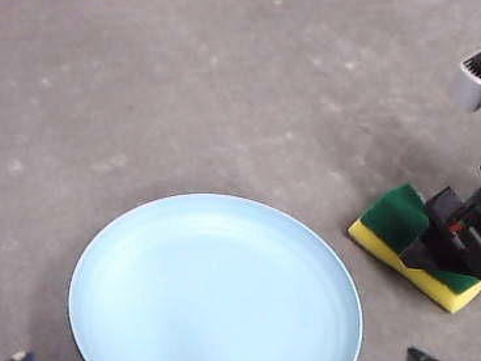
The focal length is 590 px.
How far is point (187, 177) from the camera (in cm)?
52.8
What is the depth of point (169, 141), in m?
0.557
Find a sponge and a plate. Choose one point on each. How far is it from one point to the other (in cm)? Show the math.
Sponge: pixel (394, 223), depth ≈ 46.0 cm
Plate: pixel (216, 318), depth ≈ 42.4 cm
Offset in the image plane ≈ 15.4 cm
Depth offset = 46.0 - 42.4 = 3.6 cm
Distance = √(offset in the image plane² + depth offset²) = √(15.4² + 3.6²) = 15.8 cm
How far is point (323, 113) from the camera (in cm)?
61.8
